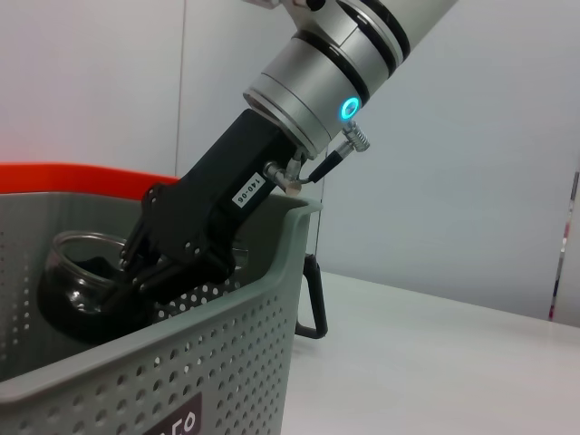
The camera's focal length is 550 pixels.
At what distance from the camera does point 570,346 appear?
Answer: About 71 cm
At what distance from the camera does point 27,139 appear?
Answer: About 46 cm
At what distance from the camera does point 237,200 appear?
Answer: About 34 cm
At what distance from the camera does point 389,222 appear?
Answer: About 97 cm
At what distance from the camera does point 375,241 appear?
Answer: About 98 cm
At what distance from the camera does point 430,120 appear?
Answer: About 92 cm
